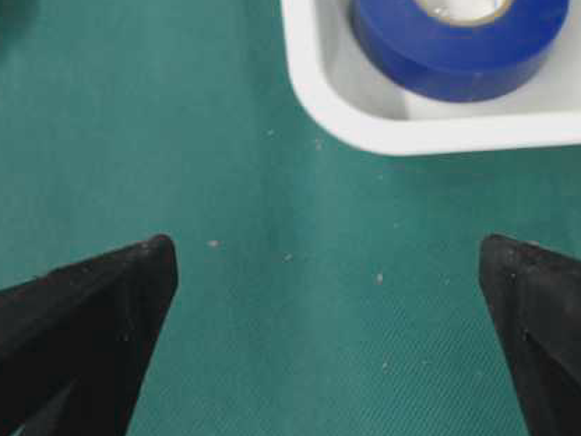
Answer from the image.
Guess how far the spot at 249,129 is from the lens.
12.2in
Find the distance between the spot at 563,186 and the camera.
12.0in
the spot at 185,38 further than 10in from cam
yep
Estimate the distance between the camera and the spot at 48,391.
4.3in
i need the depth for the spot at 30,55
12.6in
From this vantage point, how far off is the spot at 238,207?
11.7in
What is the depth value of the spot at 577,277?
4.7in
